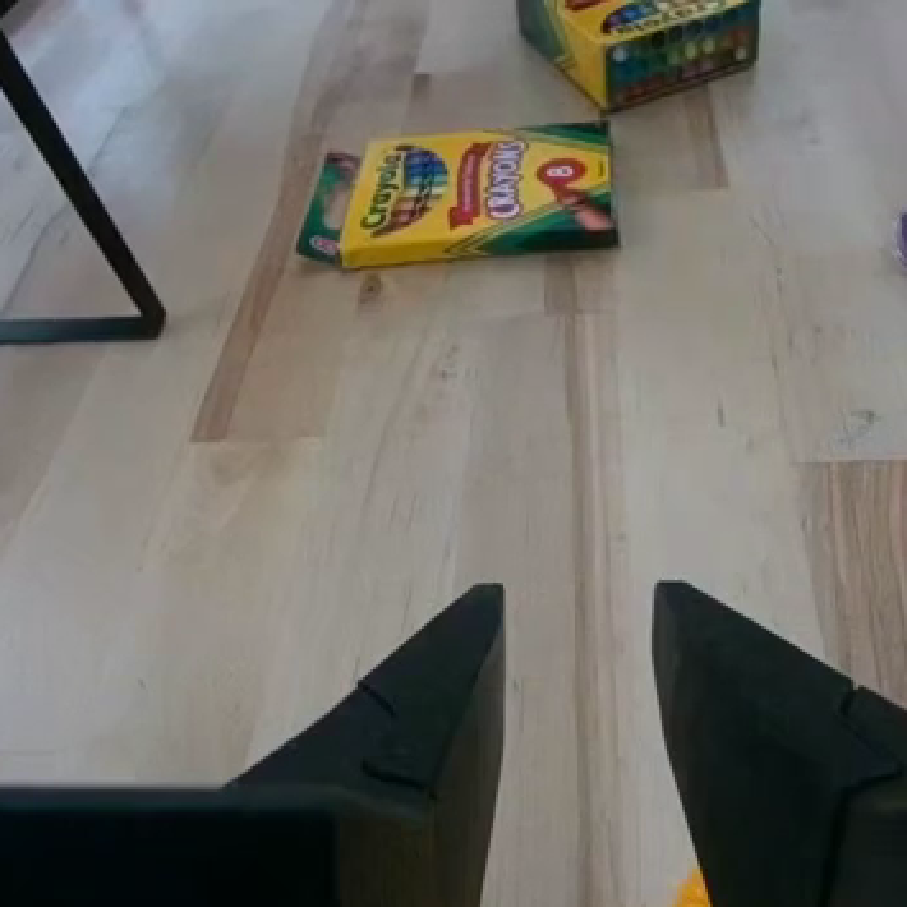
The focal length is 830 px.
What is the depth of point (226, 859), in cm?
3.5
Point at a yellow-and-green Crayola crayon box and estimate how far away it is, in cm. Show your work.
Pixel: (479, 192)
Edges: (309, 208), (609, 183)
Size in the image = √((609 − 309)² + (208 − 183)²) = 301 px
True size ≈ 11.3 cm
Depth = focal length × true size / size in the image = 830 × 11.3 / 301 = 31.2 cm
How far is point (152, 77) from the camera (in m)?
0.42
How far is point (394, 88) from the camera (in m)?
0.38
